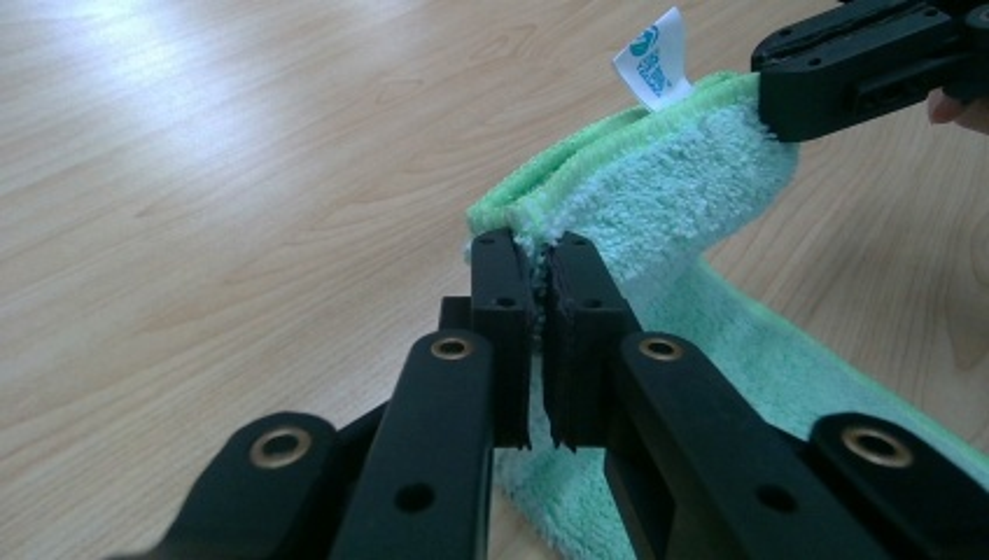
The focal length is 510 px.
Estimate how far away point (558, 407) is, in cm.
8.4
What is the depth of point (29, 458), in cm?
15.5
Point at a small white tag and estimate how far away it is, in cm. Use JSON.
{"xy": [647, 64], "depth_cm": 11.8}
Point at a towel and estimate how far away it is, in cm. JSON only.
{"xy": [654, 183], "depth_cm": 11.5}
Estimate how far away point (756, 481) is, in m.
0.050
